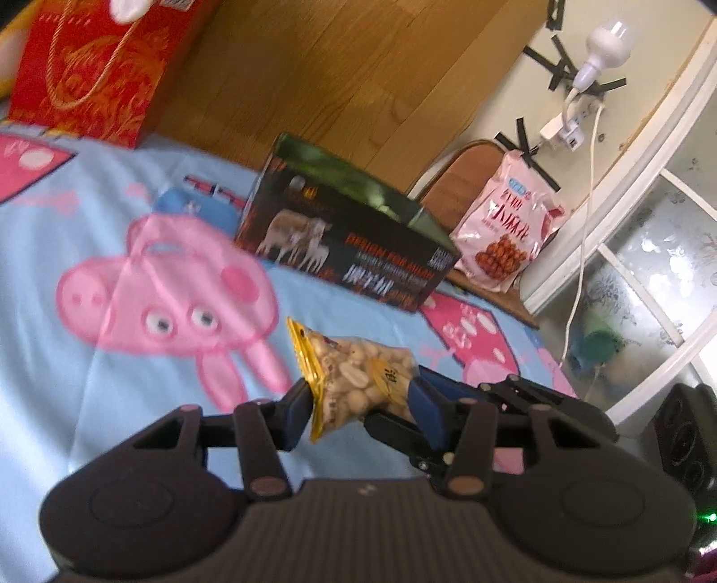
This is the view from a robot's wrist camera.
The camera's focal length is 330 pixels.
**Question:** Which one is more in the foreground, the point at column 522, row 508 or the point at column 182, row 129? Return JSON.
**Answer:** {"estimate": "point at column 522, row 508"}

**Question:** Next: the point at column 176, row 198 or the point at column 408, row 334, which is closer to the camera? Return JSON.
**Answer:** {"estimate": "point at column 176, row 198"}

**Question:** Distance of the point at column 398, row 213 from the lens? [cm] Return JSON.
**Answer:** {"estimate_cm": 40.4}

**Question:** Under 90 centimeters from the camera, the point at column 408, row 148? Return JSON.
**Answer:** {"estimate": true}

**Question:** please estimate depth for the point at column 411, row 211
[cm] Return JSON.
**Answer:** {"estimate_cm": 40.5}

